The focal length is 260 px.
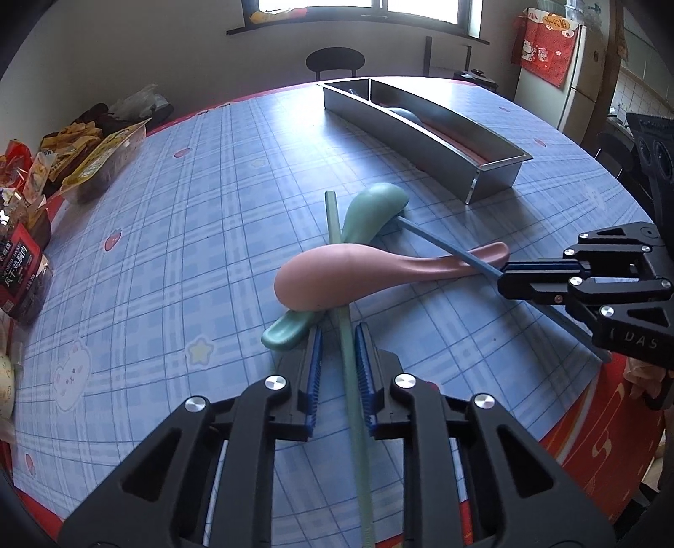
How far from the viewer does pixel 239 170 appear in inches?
9.19

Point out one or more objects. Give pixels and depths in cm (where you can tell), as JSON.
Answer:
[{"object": "green chopstick", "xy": [337, 235], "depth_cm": 15.1}, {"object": "green spoon", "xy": [378, 206], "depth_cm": 16.1}, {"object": "steel utensil tray", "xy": [422, 139], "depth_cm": 19.8}, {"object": "fridge", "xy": [571, 77]}, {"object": "blue chopstick", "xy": [447, 246], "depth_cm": 15.0}, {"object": "pink spoon", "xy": [320, 283], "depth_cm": 12.2}]

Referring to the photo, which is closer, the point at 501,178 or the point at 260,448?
the point at 260,448

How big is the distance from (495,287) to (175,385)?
20.2 centimetres

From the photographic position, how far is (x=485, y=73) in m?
1.17

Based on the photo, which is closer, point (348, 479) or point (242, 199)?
point (348, 479)

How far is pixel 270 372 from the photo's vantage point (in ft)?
0.40

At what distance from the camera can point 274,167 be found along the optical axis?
0.23 meters

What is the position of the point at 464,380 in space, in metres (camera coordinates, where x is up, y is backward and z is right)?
(-0.056, -0.113, 0.065)

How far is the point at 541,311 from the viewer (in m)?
0.12

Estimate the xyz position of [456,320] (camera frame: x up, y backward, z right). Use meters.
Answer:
(-0.028, -0.133, 0.067)

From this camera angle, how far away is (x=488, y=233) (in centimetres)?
17.3

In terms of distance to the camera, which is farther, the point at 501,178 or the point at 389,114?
the point at 389,114

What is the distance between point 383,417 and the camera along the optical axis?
0.222 ft

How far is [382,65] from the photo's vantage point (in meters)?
1.05

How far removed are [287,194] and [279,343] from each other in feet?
0.43

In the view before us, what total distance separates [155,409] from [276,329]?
0.295 feet

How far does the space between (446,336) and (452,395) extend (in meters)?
0.03
